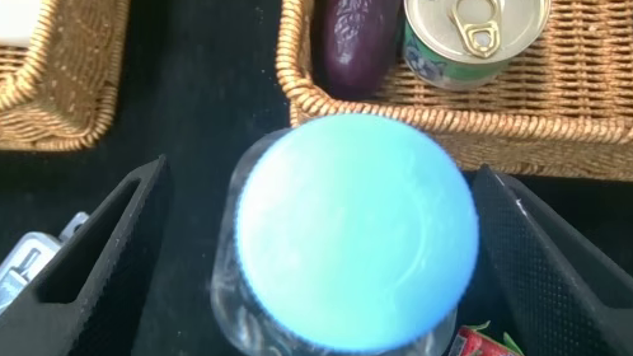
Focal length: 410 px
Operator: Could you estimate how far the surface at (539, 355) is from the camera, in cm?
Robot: about 9.4 cm
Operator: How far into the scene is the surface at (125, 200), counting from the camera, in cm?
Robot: about 9.7 cm
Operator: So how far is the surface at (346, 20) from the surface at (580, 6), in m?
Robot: about 0.144 m
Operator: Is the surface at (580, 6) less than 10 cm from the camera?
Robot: no
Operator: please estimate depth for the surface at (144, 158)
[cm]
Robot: about 23.2 cm
